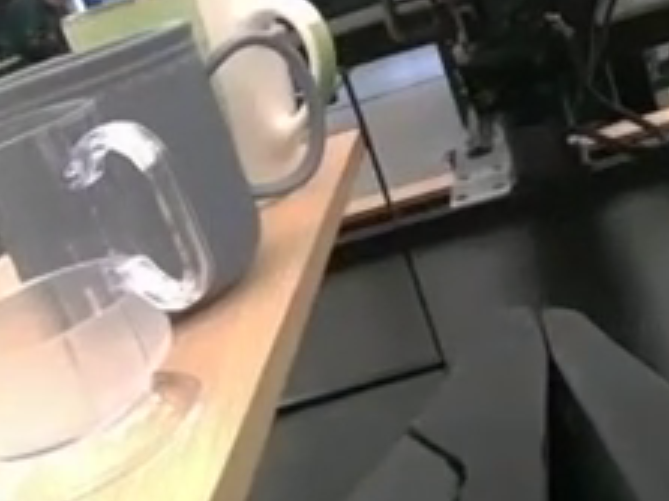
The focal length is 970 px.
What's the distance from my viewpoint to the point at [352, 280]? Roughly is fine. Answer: About 749 millimeters.
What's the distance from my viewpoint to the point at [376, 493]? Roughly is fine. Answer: About 66 millimeters.
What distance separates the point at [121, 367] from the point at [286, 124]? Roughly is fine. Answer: About 166 millimeters.
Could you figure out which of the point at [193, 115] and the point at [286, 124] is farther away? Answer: The point at [286, 124].
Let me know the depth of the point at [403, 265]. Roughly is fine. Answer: About 734 millimeters.
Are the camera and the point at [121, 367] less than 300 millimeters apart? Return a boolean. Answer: True
